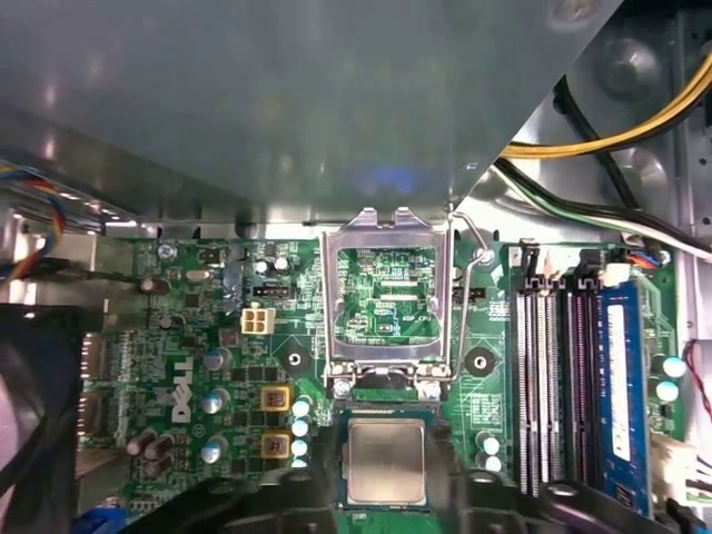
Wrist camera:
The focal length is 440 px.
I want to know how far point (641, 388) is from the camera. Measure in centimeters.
The camera is 14.4 cm from point (641, 388).
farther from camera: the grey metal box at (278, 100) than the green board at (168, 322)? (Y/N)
N
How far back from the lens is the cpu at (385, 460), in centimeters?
Approximately 16.9 cm.
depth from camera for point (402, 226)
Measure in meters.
It's 0.158 m away.
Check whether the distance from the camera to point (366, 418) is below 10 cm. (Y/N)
N
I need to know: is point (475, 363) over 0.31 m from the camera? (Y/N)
N
